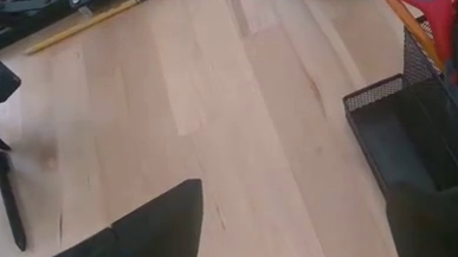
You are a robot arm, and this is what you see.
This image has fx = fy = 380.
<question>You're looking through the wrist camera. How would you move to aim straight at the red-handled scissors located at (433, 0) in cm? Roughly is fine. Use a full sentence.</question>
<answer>To aim the arm at the red-handled scissors located at (433, 0), jog it 9 cm right and 6 cm up.</answer>
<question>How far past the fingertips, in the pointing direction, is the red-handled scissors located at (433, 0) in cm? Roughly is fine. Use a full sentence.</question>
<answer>The axial distance from the jaws to the red-handled scissors located at (433, 0) is 15 cm.</answer>
